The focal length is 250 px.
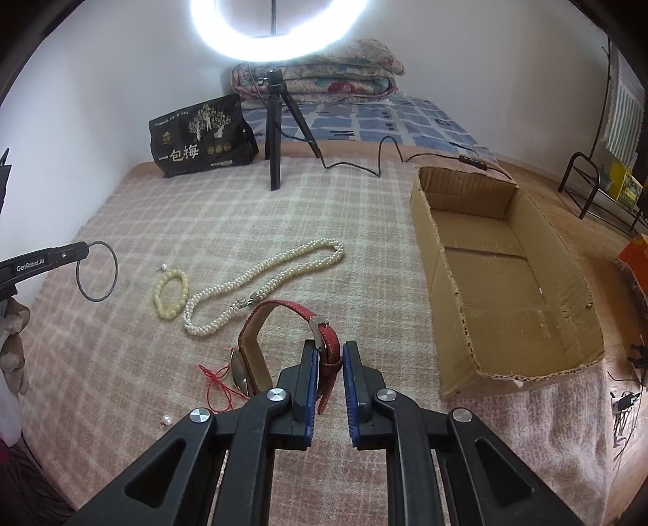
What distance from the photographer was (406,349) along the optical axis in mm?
196

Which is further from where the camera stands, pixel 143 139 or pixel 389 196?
pixel 143 139

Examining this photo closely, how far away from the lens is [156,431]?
0.148 metres

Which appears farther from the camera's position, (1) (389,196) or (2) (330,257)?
(1) (389,196)

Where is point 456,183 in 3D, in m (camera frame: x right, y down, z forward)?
(0.171, -0.128, 0.278)

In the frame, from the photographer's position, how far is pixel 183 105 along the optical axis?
24.54 inches

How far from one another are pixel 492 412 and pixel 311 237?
0.261m

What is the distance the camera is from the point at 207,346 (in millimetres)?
203

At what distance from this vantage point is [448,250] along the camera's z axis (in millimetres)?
258

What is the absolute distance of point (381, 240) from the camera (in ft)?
0.917

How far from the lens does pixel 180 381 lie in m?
0.180

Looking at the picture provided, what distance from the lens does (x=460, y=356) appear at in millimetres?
137

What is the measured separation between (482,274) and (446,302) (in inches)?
4.35

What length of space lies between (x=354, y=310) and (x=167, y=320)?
0.192 metres

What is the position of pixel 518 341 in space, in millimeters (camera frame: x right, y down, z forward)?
(185, 58, 181)

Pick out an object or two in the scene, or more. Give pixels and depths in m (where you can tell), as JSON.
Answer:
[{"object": "open cardboard box", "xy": [502, 202], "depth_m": 0.279}, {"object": "thin dark bangle", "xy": [97, 270]}, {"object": "plaid blanket", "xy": [243, 211], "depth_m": 0.331}, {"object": "cream bead bracelet", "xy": [172, 293]}, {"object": "small pearl earring", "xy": [163, 267], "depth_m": 0.266}, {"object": "watch", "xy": [255, 348], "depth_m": 0.151}]

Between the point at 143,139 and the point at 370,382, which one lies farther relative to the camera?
the point at 143,139

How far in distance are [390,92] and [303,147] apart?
0.723 m
